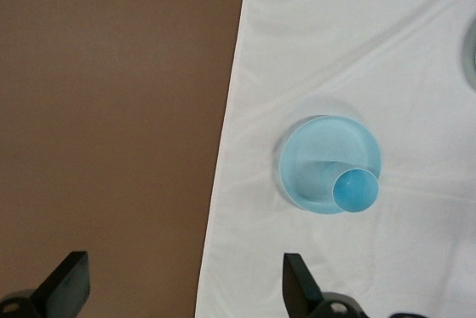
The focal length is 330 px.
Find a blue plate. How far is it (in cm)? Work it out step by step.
Position in the image: (325, 139)
Opposite edges: (290, 197), (364, 127)
Span in pixels = √((364 − 290)² + (197 − 127)²) = 102 px
True span ≈ 18.6 cm
Distance from the camera = focal length × true span ÷ span in pixels = 330 × 18.6 ÷ 102 = 60.2 cm
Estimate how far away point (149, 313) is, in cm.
68.1
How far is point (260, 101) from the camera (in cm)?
59.9
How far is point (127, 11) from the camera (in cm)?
58.1
